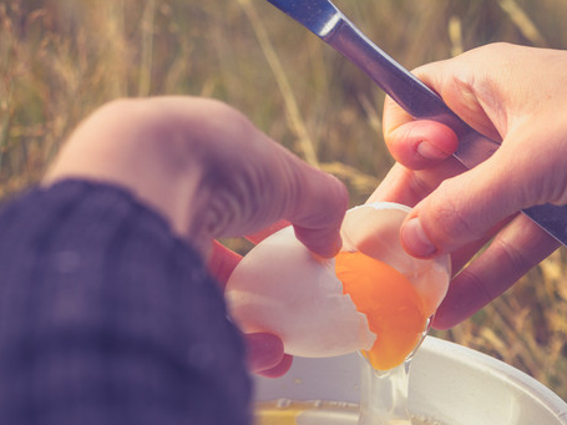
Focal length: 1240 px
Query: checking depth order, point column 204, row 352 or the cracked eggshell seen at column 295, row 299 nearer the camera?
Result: Point column 204, row 352
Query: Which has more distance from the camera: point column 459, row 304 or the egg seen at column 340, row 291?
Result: Point column 459, row 304
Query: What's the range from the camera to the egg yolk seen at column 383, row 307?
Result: Approx. 37.1 cm
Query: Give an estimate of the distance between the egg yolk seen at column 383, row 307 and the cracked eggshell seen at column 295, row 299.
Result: Approx. 2.7 cm
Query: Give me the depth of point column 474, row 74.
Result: Approx. 40.0 cm
